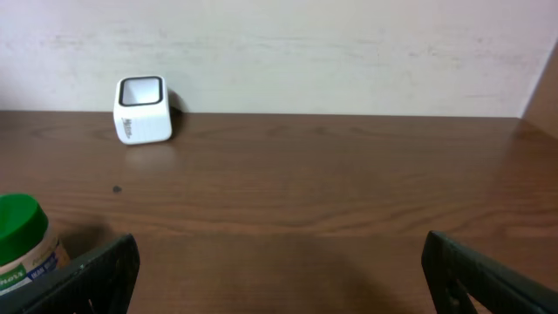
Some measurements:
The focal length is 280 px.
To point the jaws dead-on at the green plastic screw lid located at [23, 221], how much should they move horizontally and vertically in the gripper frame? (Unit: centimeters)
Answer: Left 18.9 centimeters, down 6.0 centimeters
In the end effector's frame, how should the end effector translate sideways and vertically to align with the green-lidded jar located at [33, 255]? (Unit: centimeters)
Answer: Left 18.3 centimeters, down 8.5 centimeters
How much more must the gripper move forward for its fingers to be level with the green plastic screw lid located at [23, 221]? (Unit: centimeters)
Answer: 9.6 centimeters
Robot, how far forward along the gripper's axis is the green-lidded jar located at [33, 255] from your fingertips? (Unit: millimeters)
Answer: 87 millimeters
